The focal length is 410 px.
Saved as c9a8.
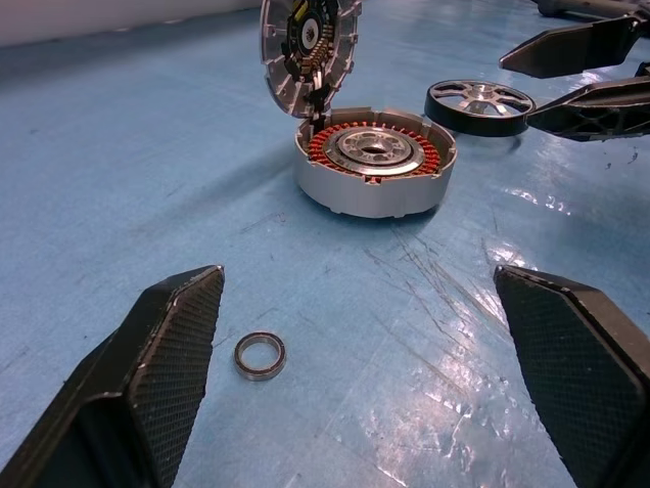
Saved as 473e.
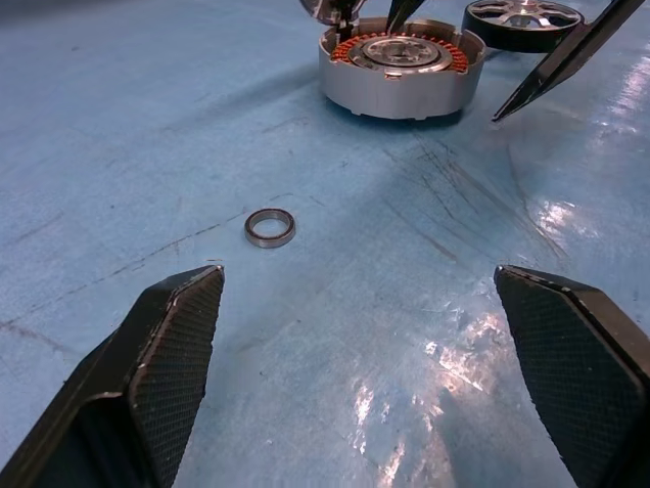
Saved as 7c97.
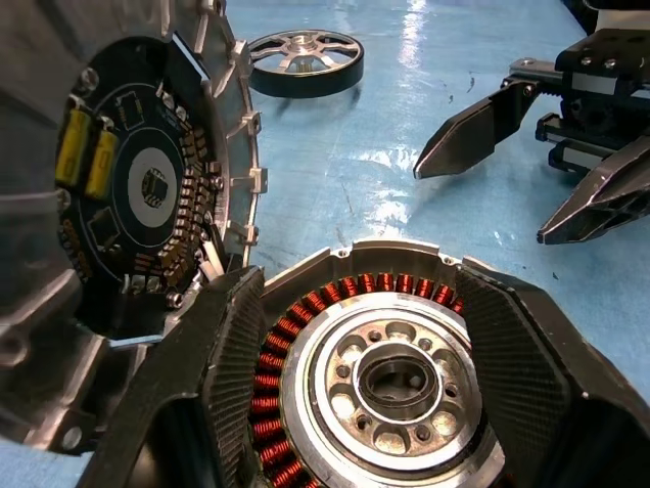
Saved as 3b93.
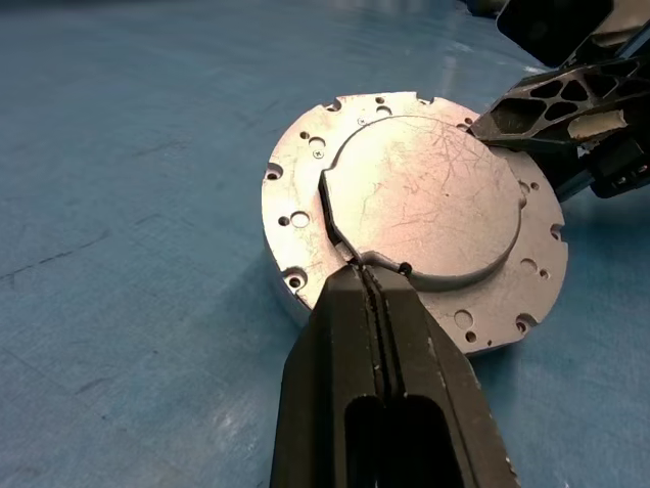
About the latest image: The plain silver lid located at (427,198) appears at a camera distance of 119 millimeters.
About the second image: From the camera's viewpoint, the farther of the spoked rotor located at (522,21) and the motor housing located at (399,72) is the spoked rotor.
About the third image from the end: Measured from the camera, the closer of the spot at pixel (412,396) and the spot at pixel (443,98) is the spot at pixel (412,396).
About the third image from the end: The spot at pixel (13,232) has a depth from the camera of 163 millimeters.
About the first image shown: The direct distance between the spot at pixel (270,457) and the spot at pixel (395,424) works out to 44 millimeters.
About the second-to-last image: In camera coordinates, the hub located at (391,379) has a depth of 108 millimeters.
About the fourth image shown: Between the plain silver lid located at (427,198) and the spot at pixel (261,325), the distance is 66 millimeters.
